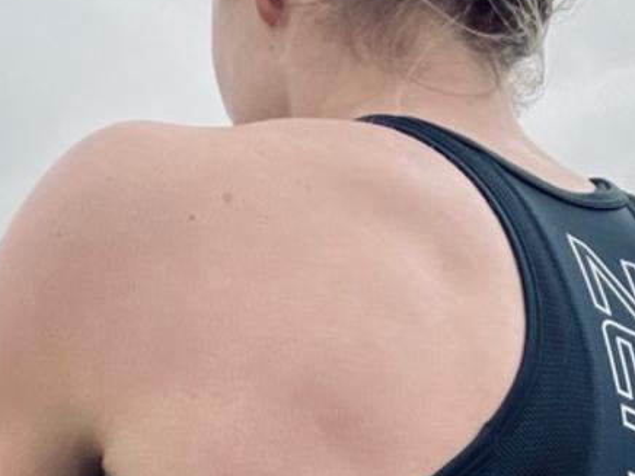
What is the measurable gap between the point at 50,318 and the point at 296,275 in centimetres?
20

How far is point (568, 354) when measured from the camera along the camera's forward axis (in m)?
1.03

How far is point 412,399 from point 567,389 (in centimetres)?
15

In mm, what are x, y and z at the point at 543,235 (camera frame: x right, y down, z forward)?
(209, -2, 1100)

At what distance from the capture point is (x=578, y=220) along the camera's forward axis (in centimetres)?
118

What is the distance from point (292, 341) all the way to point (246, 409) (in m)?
0.06

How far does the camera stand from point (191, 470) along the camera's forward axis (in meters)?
0.93

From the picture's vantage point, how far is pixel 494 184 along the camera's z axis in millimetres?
1101

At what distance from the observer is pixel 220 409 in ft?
3.06

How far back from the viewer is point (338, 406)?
3.07 ft

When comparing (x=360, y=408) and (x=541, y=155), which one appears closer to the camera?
(x=360, y=408)

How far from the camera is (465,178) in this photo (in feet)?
3.57

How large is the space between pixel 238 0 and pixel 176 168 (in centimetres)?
34

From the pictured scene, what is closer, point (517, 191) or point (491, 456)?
point (491, 456)

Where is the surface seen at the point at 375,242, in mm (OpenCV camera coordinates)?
(48, 4, 1004)

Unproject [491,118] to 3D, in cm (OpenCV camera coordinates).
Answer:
(18, -12, 125)

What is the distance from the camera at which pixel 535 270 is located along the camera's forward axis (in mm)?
1061

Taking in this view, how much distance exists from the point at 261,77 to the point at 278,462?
49cm

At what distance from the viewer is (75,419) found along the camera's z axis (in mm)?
975

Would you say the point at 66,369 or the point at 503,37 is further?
the point at 503,37

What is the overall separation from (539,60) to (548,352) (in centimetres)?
48
